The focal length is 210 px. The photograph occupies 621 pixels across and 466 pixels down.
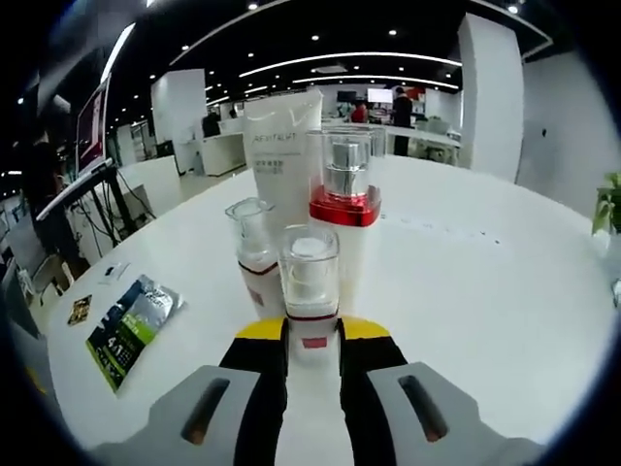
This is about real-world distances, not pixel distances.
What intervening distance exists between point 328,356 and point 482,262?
9.96 inches

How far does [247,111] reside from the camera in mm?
118

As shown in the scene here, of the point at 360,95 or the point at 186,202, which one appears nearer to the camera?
the point at 186,202

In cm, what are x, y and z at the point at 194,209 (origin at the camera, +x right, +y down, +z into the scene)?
(-27.5, -4.6, 42.1)

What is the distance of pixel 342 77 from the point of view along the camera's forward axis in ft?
14.818

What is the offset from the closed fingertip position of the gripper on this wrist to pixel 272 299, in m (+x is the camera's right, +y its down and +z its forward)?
(-0.041, -0.004, 0.014)

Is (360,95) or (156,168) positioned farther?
(360,95)

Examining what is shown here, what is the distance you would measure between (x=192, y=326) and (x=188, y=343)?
0.069 feet

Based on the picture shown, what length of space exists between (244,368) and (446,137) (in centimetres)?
303.1

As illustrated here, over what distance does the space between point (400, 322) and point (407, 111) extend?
4374 millimetres

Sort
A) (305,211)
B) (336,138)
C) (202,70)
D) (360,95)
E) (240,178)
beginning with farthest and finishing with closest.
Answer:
(360,95) > (202,70) > (240,178) > (305,211) > (336,138)

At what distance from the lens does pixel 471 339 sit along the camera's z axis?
0.135 meters

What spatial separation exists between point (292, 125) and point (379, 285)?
184mm

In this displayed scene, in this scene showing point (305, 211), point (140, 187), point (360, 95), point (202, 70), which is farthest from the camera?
point (360, 95)

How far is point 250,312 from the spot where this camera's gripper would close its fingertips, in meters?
0.102

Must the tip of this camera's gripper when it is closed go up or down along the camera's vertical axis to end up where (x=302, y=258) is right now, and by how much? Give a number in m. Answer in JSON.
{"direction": "up", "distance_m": 0.042}

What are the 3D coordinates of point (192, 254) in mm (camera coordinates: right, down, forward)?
(-184, 40, 276)

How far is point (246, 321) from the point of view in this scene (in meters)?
0.181

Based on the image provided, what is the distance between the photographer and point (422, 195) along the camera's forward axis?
1.384 feet

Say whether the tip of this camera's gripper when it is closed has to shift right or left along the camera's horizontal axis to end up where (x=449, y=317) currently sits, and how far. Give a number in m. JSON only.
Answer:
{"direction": "right", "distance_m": 0.131}

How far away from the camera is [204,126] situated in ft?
9.671

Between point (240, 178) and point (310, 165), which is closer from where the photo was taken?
point (310, 165)

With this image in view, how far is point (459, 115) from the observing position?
158.25 inches

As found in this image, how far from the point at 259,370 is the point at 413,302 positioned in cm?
18.2

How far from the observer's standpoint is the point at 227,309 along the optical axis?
7.64 inches

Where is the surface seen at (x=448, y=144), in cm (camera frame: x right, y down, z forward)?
(140.5, -87.6, 164.3)

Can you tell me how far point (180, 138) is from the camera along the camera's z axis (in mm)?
3420
